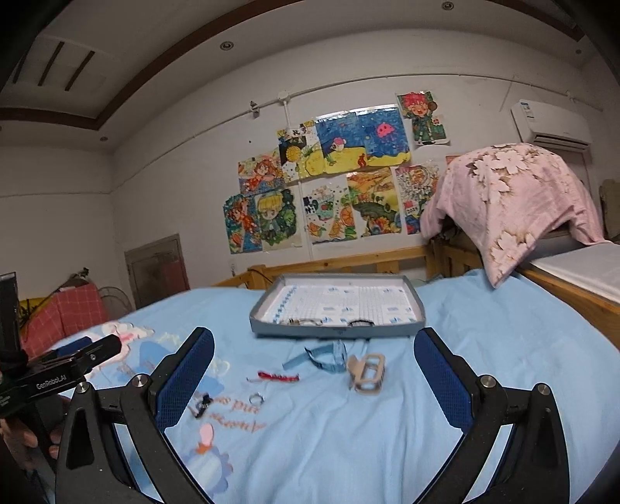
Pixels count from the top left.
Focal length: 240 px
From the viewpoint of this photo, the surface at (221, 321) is 0.510 m away.
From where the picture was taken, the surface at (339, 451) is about 0.188 m away.
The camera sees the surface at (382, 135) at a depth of 1.176 m.
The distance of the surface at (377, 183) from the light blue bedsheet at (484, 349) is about 1.136 m.
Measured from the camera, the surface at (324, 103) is 1.226 m away.
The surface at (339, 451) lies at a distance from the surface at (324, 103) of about 1.557 m.
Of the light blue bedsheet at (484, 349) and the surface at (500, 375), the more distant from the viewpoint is the light blue bedsheet at (484, 349).
